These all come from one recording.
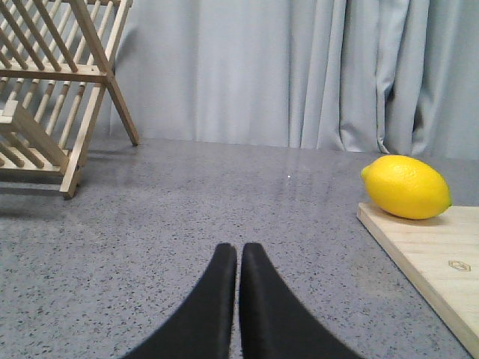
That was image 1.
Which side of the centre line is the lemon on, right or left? right
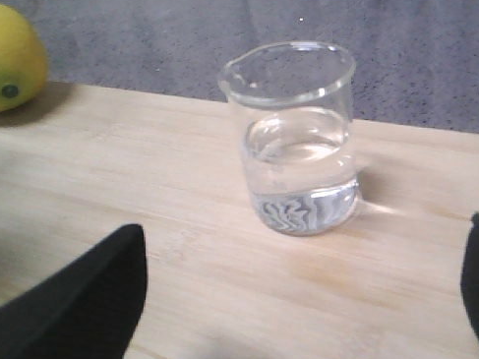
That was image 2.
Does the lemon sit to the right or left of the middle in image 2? left
